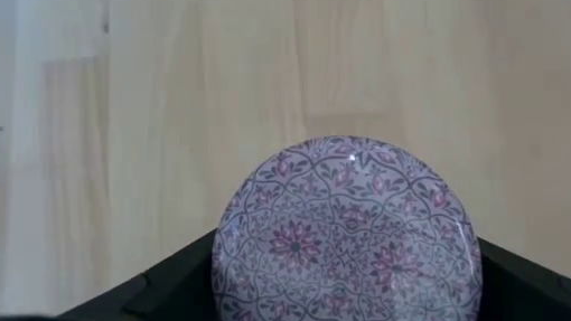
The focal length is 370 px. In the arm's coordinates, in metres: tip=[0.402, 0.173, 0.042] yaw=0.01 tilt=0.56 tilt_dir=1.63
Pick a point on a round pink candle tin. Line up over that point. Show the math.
Round pink candle tin: at (346, 257)
Spot straight below the gripper: (343, 243)
Offset right in the image ≈ -0.002 m
Offset up in the image ≈ -0.004 m
Image right, in the arm's axes = (cos(yaw), sin(yaw)) = (cos(0.01), sin(0.01)) = (1.000, 0.010)
Image up, in the arm's axes = (-sin(yaw), cos(yaw)) = (-0.010, 1.000)
Move = offset right × image right + offset up × image up = -0.002 × (1.000, 0.010) + (-0.004) × (-0.010, 1.000) = (-0.002, -0.004) m
Goal = tip + move = (0.402, 0.173) + (-0.002, -0.004) = (0.400, 0.169) m
Distance to move = √((-0.002)² + (-0.004)²) = 0.004 m
Lined up before the move (within 0.02 m)? 0.004 < 0.02, so yes
